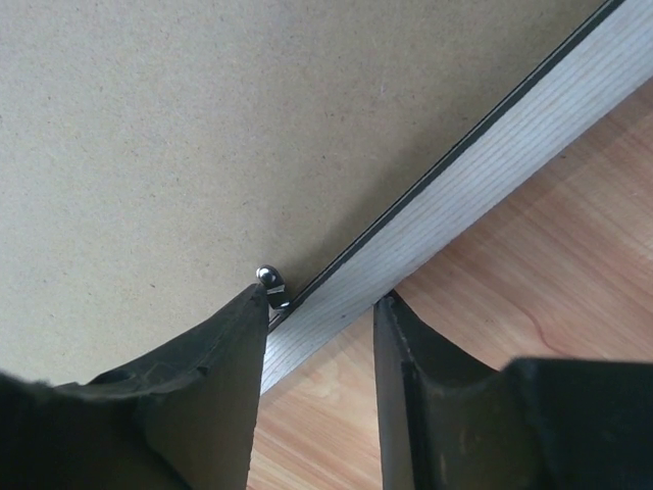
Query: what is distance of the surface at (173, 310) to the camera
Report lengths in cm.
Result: 18.2
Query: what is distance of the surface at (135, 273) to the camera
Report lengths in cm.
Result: 17.6
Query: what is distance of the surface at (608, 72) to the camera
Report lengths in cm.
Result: 8.9
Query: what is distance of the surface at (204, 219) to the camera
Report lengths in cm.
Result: 15.3
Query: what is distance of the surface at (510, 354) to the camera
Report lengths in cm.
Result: 15.0
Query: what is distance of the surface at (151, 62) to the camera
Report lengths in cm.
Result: 12.9
